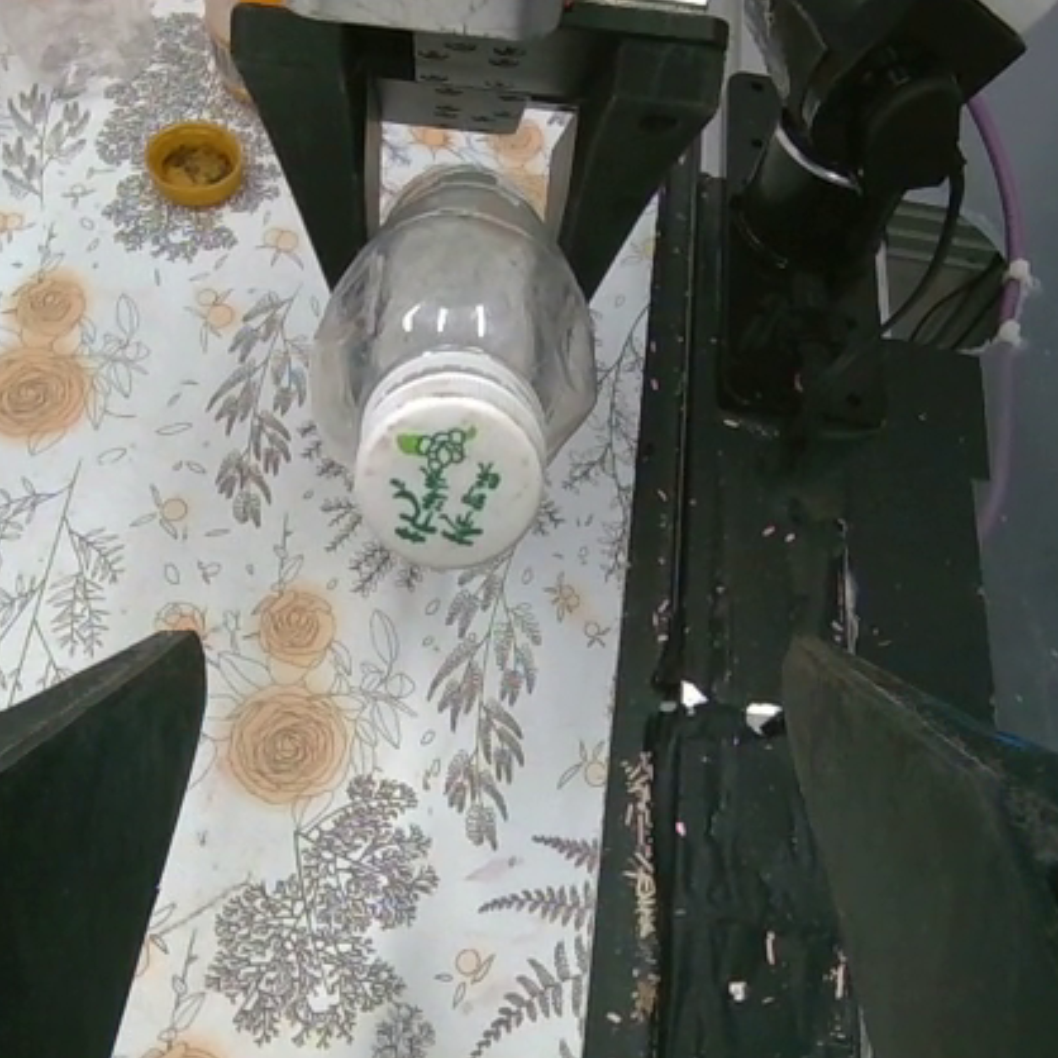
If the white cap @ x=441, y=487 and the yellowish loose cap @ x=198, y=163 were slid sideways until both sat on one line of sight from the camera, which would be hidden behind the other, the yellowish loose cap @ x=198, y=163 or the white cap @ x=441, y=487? the yellowish loose cap
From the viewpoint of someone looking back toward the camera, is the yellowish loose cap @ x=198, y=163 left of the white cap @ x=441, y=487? no
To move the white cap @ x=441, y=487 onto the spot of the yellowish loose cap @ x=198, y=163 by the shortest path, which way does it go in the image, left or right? left
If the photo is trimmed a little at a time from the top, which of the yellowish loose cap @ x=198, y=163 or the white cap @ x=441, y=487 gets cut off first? the yellowish loose cap
